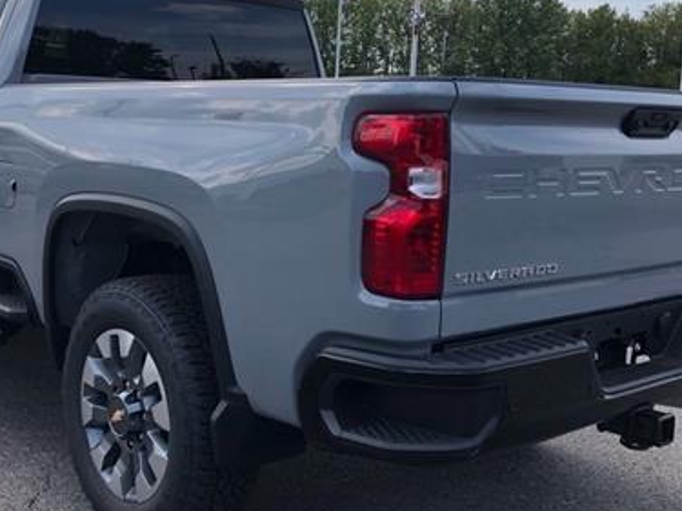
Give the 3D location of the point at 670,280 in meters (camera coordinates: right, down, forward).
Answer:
(1.07, 0.08, 3.18)

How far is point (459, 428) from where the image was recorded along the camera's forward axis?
8.04 feet

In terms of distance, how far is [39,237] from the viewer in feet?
11.7

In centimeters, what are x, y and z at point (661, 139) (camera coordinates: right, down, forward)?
(100, -37, 305)

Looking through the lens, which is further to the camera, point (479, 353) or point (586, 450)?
point (586, 450)

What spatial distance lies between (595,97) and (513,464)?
193 cm

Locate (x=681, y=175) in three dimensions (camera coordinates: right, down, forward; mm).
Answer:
(1094, -260, 3148)

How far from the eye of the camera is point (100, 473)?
10.9 ft

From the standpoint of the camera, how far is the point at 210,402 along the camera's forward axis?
2.90 m

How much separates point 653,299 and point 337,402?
1179 mm

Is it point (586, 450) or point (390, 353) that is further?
point (586, 450)

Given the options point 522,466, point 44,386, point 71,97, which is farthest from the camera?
point 44,386

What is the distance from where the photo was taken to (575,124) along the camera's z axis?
108 inches

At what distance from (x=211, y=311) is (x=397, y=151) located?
809 millimetres

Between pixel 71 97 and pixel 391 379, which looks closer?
pixel 391 379

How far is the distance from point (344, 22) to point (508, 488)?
66.9 meters

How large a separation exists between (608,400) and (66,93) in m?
2.16

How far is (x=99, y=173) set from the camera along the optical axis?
3.23 meters

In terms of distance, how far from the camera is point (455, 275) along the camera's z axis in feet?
8.10

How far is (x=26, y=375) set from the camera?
510 cm

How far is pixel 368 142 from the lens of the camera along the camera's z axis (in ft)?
7.91

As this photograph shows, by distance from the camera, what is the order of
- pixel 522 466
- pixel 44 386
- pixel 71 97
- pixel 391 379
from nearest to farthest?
pixel 391 379, pixel 71 97, pixel 522 466, pixel 44 386

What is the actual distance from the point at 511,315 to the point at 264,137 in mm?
835
